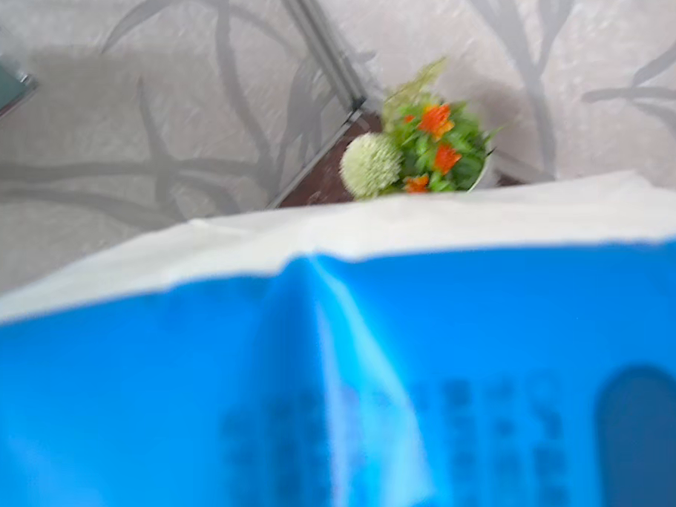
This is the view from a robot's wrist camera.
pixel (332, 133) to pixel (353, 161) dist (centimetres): 39.6
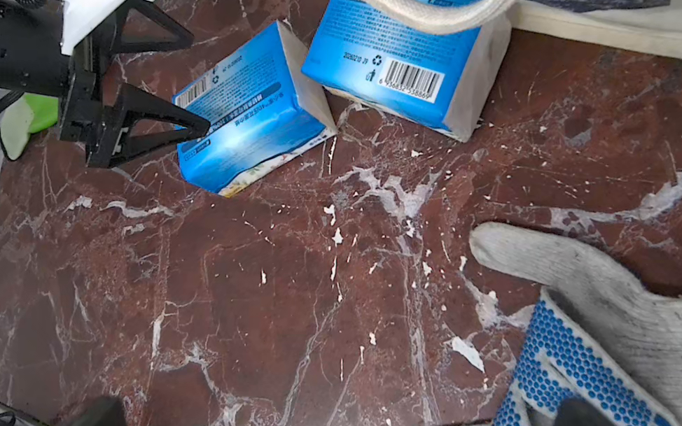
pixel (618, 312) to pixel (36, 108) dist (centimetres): 72.4
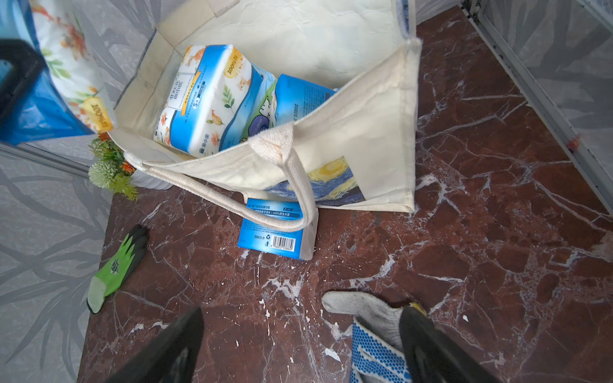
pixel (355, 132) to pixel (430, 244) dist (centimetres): 25.4
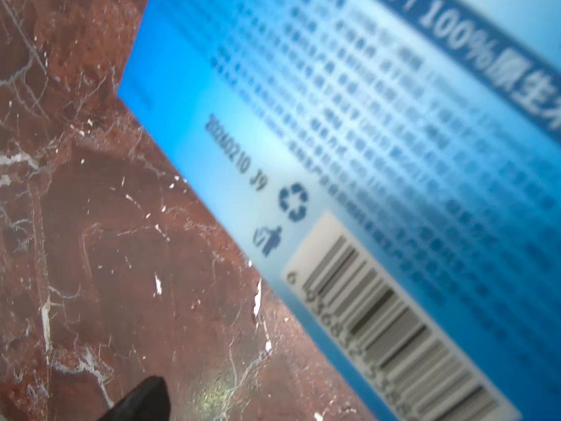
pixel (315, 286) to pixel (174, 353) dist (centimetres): 17.5
